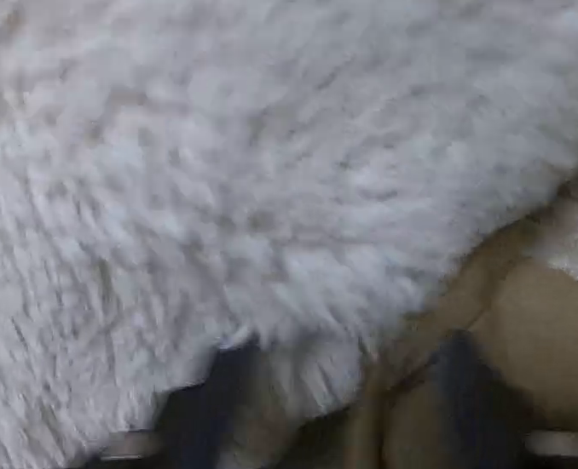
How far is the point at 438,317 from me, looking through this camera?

Close to 13 cm.

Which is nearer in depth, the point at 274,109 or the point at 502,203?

The point at 274,109 is nearer the lens.

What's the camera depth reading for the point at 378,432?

Maybe 14 cm.

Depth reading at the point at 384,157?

Roughly 11 cm.

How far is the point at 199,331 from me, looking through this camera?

It's 12 cm away.

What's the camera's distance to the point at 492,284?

Somewhere near 14 cm.

